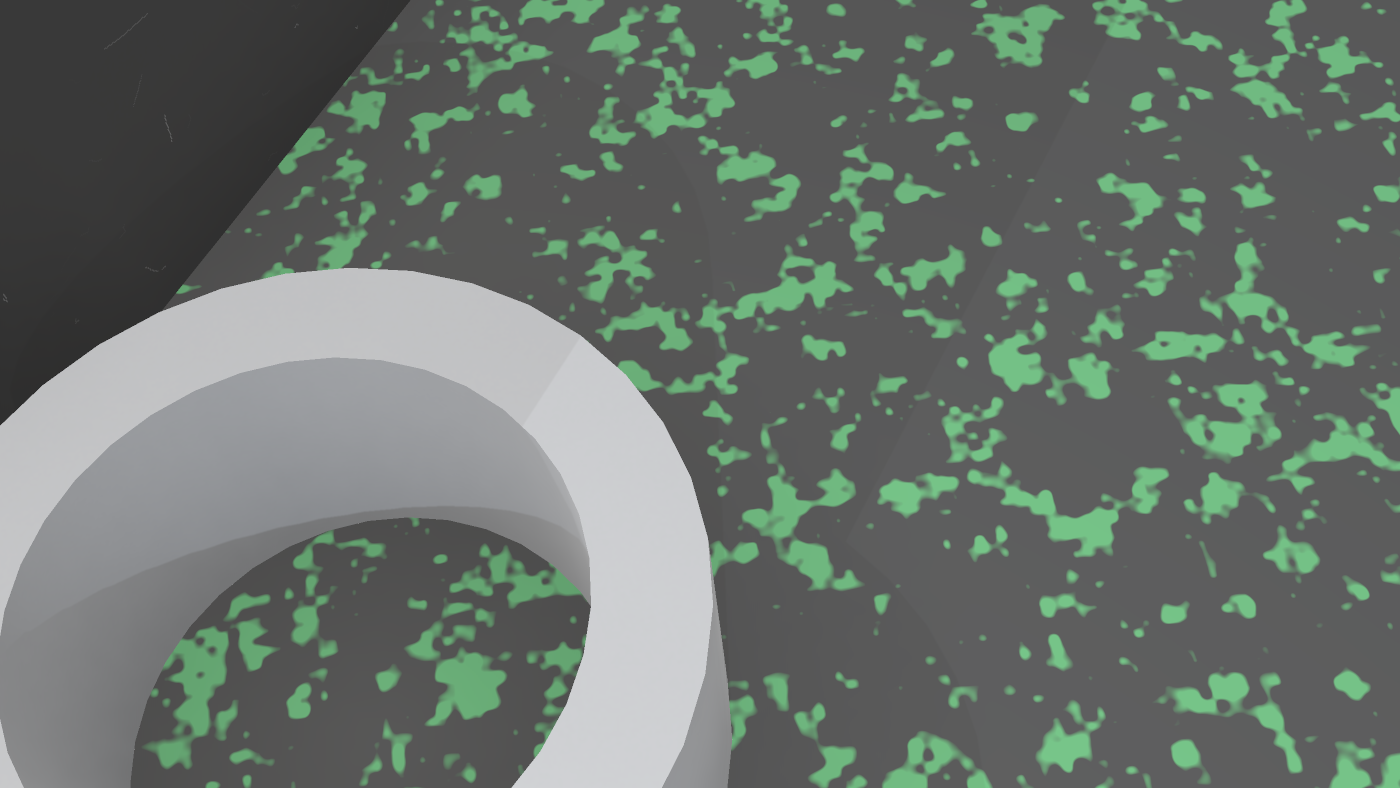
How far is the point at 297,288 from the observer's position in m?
0.241

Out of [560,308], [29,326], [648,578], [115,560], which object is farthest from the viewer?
[560,308]

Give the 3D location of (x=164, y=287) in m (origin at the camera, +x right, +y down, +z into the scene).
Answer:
(-0.095, -0.019, 0.298)

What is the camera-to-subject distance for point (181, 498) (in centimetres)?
24.7

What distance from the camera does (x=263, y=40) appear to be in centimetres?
29.8

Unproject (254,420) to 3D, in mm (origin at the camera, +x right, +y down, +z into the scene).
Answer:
(-64, 4, 243)

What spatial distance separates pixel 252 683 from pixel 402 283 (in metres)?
0.070

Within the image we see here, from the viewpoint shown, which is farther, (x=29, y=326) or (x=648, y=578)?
(x=29, y=326)

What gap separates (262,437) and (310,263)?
6.4 cm

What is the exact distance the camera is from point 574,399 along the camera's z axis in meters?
0.228

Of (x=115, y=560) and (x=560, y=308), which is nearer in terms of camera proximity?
(x=115, y=560)

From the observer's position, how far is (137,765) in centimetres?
25.5

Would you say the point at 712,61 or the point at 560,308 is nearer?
the point at 560,308

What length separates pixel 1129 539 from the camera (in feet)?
0.866

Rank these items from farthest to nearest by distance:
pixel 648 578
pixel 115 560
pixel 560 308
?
pixel 560 308
pixel 115 560
pixel 648 578

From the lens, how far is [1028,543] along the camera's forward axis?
0.265 meters

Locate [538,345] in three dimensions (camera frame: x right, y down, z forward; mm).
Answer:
(-22, -7, 233)

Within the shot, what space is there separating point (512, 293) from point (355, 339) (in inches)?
2.53

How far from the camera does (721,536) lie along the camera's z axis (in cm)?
26.9

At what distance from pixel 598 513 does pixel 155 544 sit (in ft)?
0.243

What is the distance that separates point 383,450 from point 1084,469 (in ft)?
0.365

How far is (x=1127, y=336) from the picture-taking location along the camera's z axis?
284mm
